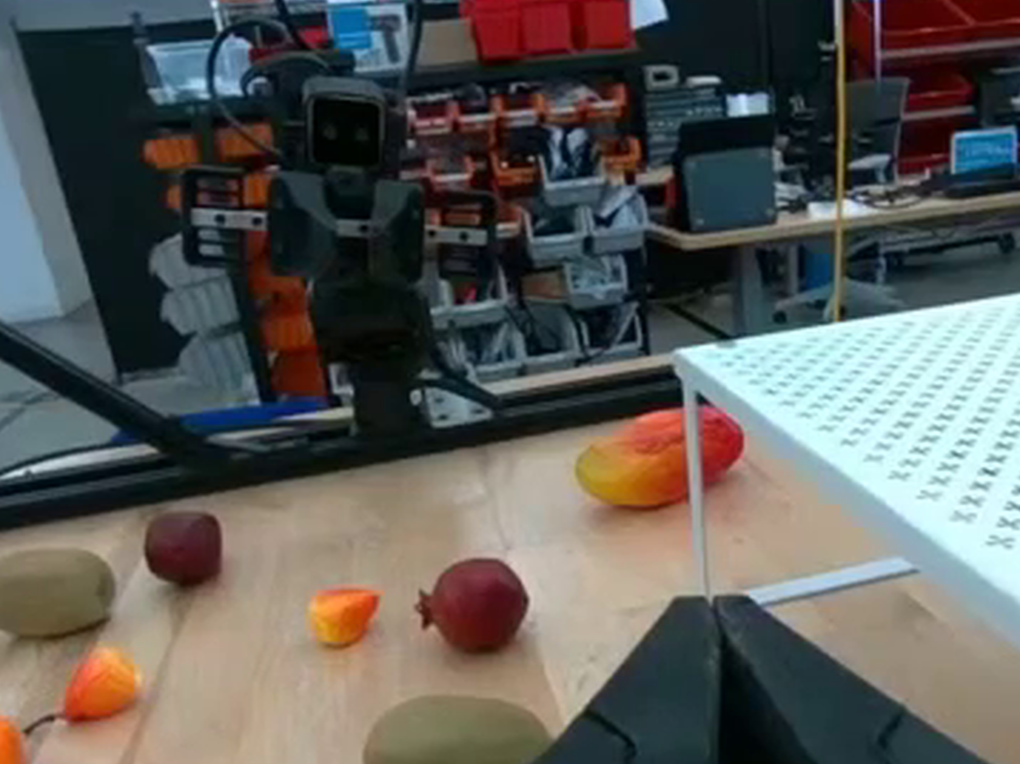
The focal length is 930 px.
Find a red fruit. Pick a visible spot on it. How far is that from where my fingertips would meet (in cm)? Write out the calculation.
Where the fingertips would meet: pixel (709, 634), depth ≈ 10.9 cm
Red fruit: pixel (477, 602), depth ≈ 45.1 cm
Forward = object depth - fingertip depth = 45.1 - 10.9 = 34.2 cm
Right of the fingertips ≈ -8.0 cm
Down from the fingertips ≈ 4.3 cm
Distance = √(forward² + right² + down²) = √(34.2² + (-8.0)² + 4.3²) = 35.4 cm
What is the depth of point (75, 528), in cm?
68.3
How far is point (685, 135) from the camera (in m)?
2.268
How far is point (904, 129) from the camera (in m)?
4.500
